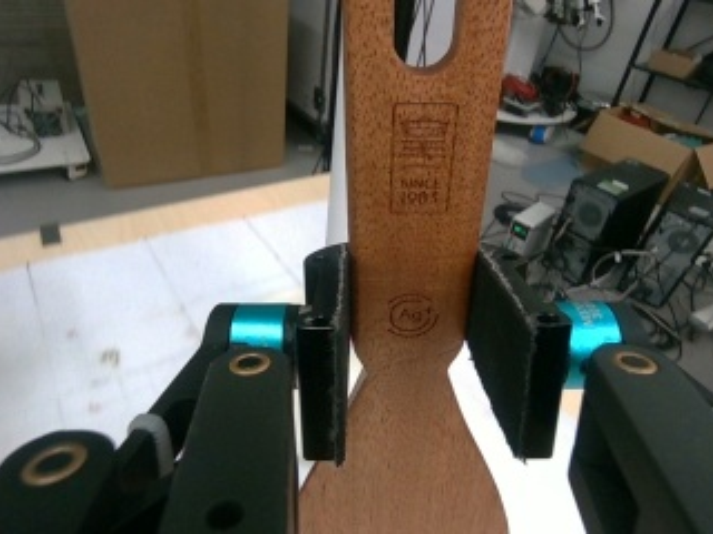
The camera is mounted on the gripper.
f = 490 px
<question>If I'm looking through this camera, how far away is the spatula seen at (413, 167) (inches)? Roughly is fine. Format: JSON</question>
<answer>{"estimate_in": 3}</answer>
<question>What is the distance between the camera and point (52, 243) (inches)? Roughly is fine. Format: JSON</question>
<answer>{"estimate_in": 23}</answer>
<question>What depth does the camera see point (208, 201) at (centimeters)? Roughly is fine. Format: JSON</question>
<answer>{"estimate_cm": 71}</answer>
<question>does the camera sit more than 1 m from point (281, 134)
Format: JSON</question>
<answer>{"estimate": true}</answer>
